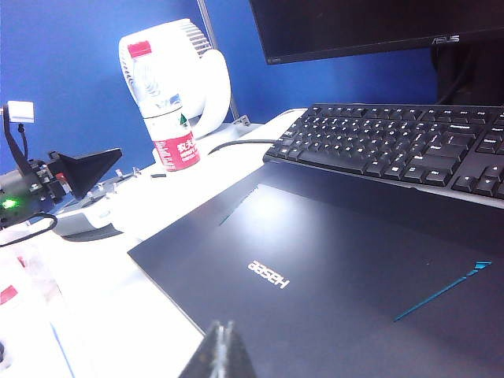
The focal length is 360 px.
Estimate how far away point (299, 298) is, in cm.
28.0
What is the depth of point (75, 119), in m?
0.80
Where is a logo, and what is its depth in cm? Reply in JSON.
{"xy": [256, 267], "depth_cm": 32.7}
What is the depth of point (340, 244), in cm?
32.0
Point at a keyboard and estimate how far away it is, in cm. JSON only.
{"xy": [443, 150], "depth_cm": 40.1}
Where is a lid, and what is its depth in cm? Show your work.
Pixel: (138, 49)
Opposite edges: (129, 51), (150, 46)
Size in the image = sqrt((150 - 129)**2 + (51 - 46)**2) = 22 px
Real size ~ 2.9 cm
Distance = focal length * real size / size in the image = 360 * 2.9 / 22 = 47.5 cm
